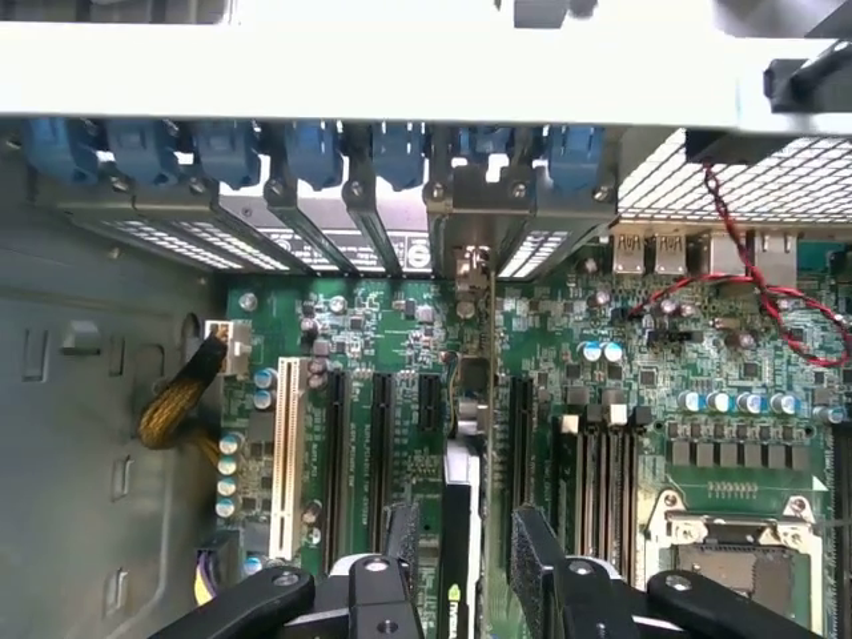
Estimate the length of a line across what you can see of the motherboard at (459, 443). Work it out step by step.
Physical size ≈ 27.4 cm
Edges: (220, 443), (834, 443)
Size in pixels = 834 - 220 = 614 px
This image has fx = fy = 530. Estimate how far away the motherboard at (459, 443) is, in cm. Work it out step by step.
Distance from the camera = focal length * physical size / size in pixels = 530 * 27.4 / 614 = 23.7 cm
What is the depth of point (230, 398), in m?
0.241
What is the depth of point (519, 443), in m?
0.227
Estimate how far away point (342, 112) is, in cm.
9.1
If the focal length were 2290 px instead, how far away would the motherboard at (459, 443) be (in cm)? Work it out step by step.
Distance from the camera = focal length * physical size / size in pixels = 2290 * 27.4 / 614 = 102.2 cm
